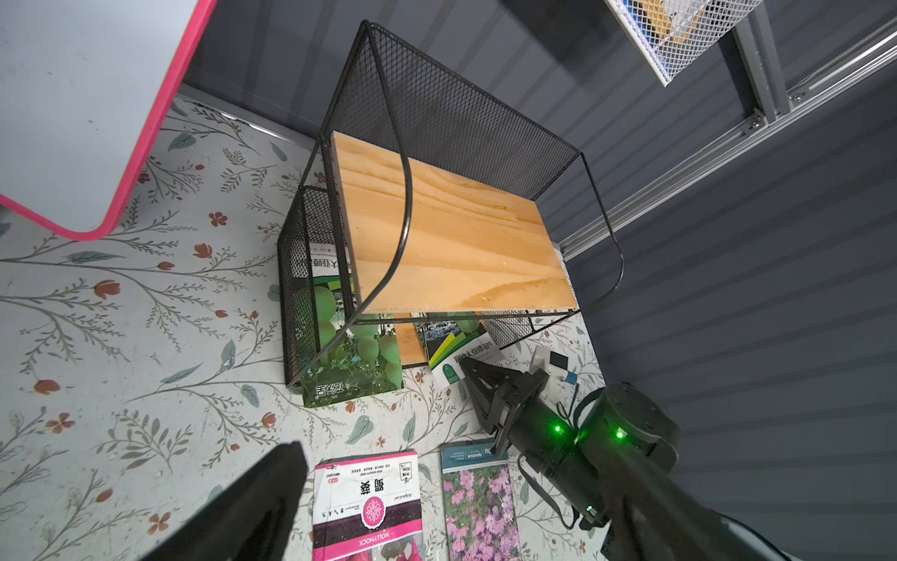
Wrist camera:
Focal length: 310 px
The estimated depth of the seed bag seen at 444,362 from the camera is forty-two centimetres.
